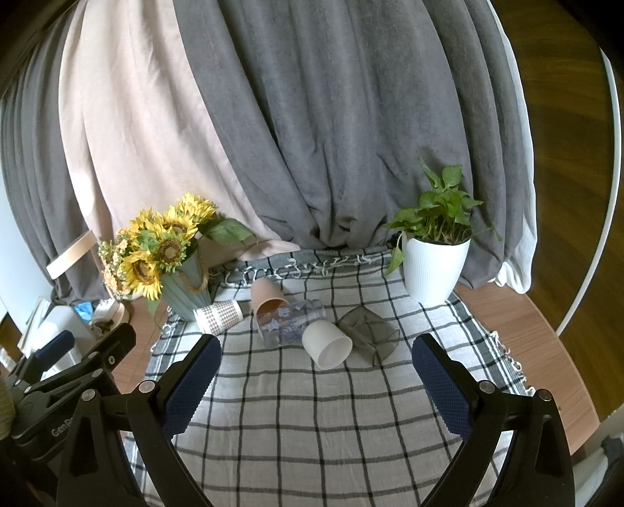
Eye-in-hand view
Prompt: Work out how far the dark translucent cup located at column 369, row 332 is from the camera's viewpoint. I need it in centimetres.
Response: The dark translucent cup located at column 369, row 332 sits about 43.0cm away.

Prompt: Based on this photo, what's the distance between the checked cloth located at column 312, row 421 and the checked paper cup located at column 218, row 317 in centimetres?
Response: 27.3cm

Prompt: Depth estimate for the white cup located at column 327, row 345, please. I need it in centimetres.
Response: Close to 34.9cm.

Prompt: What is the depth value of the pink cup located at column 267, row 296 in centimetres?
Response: 45.5cm, roughly.

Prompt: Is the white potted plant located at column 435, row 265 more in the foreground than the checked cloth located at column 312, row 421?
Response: No

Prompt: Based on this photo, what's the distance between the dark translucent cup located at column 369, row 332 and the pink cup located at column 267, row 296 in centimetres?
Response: Estimated: 20.3cm.

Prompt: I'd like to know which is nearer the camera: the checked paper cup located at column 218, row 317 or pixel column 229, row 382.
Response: That's pixel column 229, row 382.

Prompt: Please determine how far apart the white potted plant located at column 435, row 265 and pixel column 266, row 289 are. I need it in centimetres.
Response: About 32.9cm, straight-line.

